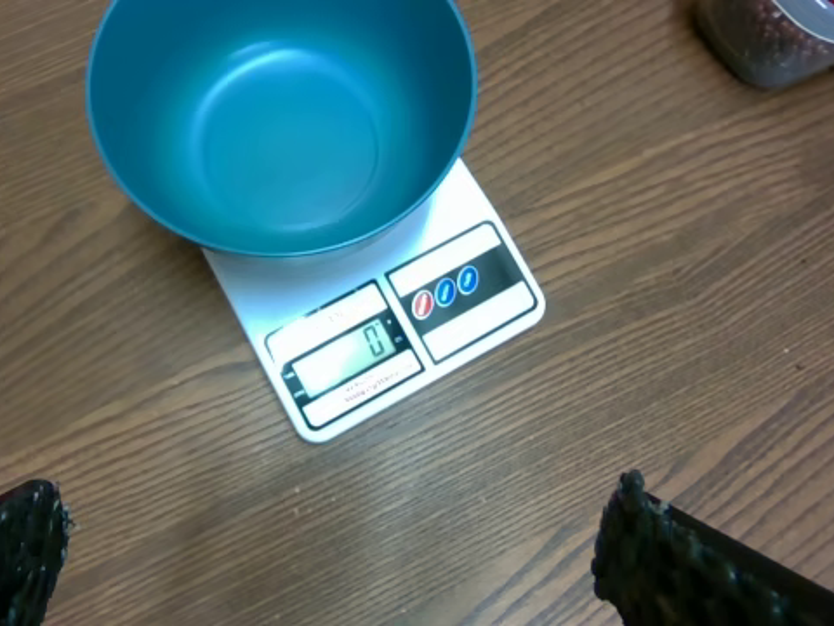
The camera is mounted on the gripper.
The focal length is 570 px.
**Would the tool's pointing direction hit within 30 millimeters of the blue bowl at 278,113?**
No

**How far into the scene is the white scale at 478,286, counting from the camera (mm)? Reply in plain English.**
The range from the camera to the white scale at 478,286 is 307 millimeters.

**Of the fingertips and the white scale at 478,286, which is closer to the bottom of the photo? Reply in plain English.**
The fingertips are nearer the bottom of the photo than the white scale at 478,286.

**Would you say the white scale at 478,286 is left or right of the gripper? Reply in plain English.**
Relative to the end effector, the white scale at 478,286 falls on the right.

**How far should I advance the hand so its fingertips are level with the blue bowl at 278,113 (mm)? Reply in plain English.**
Looking down the gripper's axis, the fingertips are behind the blue bowl at 278,113 by 253 millimeters.

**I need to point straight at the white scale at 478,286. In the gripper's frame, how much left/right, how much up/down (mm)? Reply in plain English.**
To center the white scale at 478,286 on the tool axis, the gripper moves 75 millimeters right and 49 millimeters down.

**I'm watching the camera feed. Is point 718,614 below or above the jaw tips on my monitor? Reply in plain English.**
Point 718,614 appears below the jaw tips in the photo.

